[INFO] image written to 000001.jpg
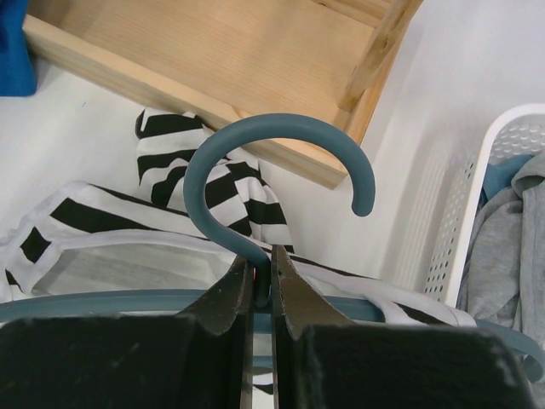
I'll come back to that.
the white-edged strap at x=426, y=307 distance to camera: 16 cm
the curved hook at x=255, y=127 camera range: 9 cm
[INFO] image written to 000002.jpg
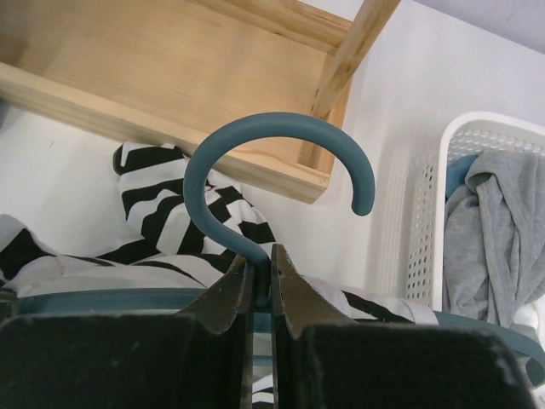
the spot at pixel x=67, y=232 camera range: 32 cm
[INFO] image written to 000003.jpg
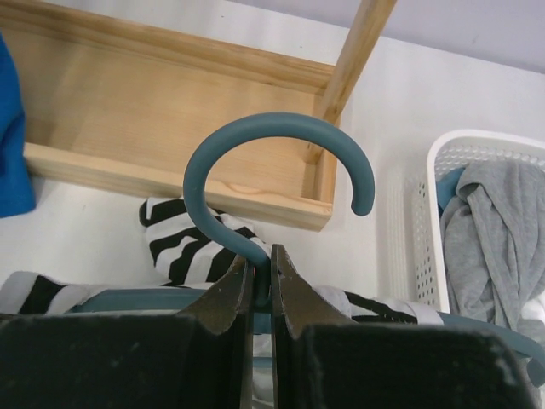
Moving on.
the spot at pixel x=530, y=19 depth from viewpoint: 55 cm
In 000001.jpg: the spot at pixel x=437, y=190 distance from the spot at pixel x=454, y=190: 3 cm
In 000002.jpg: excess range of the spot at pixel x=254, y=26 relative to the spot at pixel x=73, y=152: 10 cm
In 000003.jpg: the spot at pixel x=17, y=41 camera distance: 47 cm
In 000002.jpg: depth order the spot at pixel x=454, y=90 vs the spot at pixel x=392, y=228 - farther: the spot at pixel x=454, y=90
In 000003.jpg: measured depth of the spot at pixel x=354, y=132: 50 cm
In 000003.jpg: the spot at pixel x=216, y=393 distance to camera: 4 cm
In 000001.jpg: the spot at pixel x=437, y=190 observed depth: 38 cm
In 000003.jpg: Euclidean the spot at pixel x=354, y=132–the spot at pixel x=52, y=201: 41 cm
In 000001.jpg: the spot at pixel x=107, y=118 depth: 36 cm
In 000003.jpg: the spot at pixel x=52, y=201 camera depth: 39 cm
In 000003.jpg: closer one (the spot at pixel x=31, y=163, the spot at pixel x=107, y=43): the spot at pixel x=31, y=163
